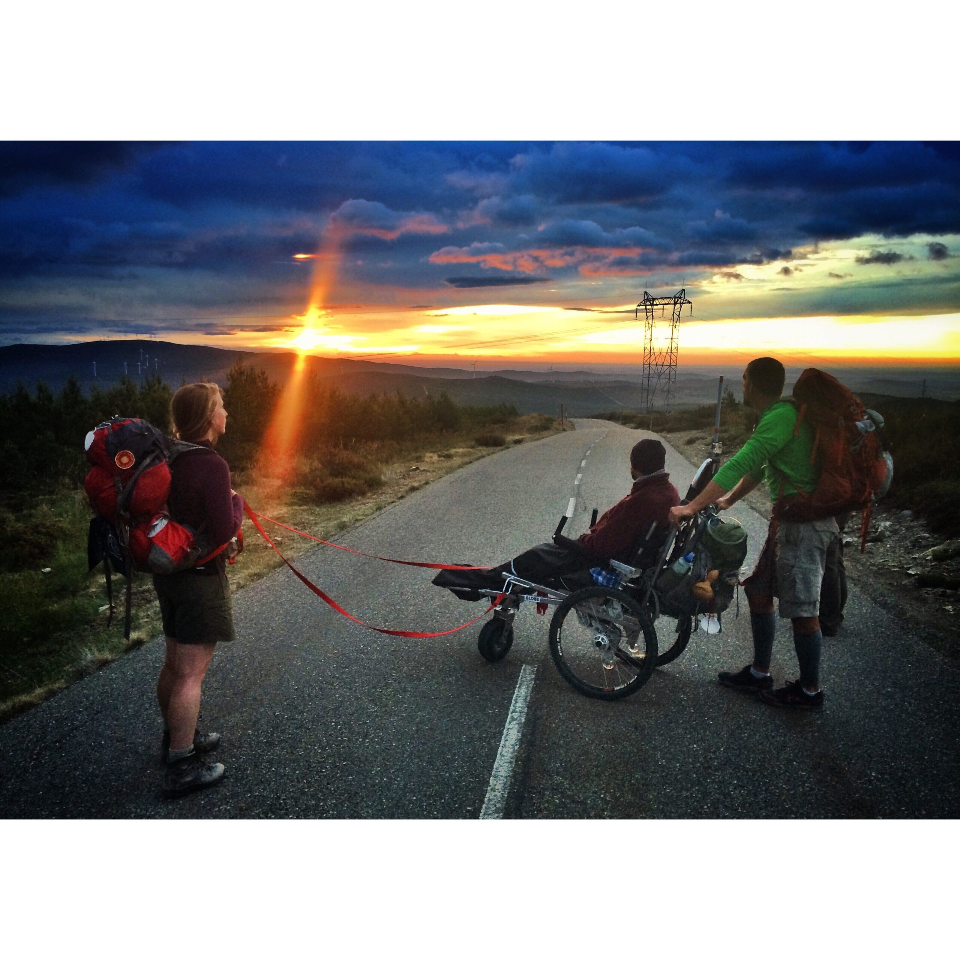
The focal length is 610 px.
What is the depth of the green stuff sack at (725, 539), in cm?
367.8
